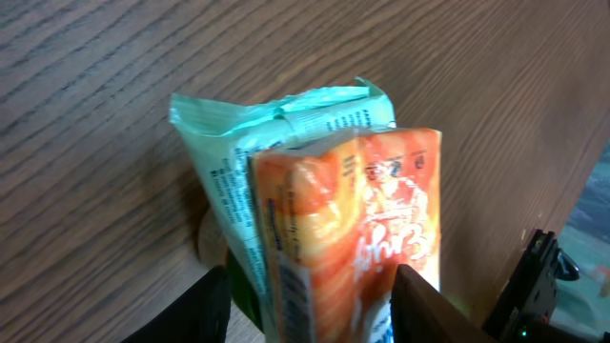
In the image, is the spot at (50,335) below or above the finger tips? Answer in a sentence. The spot at (50,335) appears below the finger tips in the image.
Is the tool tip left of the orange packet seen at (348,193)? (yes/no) yes
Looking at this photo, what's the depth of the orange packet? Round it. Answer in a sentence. Along the camera's viewing axis, the orange packet is 8 centimeters out.
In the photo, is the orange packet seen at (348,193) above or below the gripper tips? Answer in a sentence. The orange packet seen at (348,193) appears above the gripper tips in the photo.
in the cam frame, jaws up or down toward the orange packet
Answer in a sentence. In the wrist camera image, pointing straight at the orange packet requires the gripper to move up.
